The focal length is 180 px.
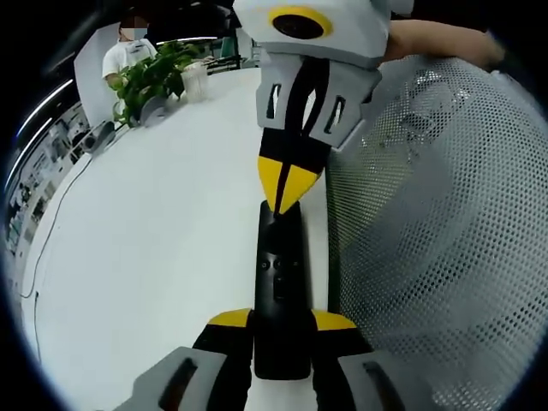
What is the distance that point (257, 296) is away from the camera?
0.416 feet

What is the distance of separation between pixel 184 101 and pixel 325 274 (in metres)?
0.740

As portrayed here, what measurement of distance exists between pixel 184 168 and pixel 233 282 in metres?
0.191

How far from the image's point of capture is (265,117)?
0.118 m

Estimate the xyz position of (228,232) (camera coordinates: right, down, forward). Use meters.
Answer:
(-0.053, 0.011, 0.167)

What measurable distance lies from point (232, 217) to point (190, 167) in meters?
0.125

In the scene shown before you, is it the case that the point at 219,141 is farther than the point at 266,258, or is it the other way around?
the point at 219,141

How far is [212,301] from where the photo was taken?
0.421 ft

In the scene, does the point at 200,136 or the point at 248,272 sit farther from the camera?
the point at 200,136

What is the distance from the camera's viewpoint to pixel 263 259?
0.462 feet

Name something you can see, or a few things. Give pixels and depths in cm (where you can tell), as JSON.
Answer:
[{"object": "potted plant", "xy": [154, 77]}, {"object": "black remote", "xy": [281, 274], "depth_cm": 13.2}, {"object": "white table", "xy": [154, 257], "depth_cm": 14.9}]

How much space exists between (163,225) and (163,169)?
0.400ft

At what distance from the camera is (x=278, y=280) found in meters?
0.129

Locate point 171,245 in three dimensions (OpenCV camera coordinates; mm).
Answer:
(-114, 25, 158)

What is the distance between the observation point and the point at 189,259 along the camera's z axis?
0.492ft

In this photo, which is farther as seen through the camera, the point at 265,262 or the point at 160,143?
the point at 160,143

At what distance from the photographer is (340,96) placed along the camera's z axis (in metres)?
0.094

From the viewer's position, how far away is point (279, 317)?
0.113 meters
